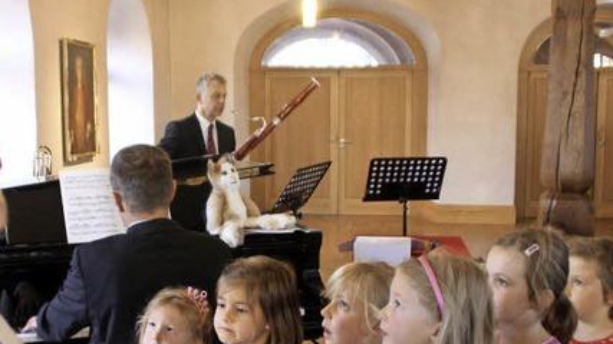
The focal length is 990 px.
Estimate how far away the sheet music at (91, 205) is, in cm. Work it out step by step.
Edges: (82, 166), (95, 240)
Physical size ≈ 27.7 cm
Size in the image = √((95 - 82)² + (240 - 166)²) = 75 px
Depth = focal length × physical size / size in the image = 990 × 27.7 / 75 = 365.6 cm
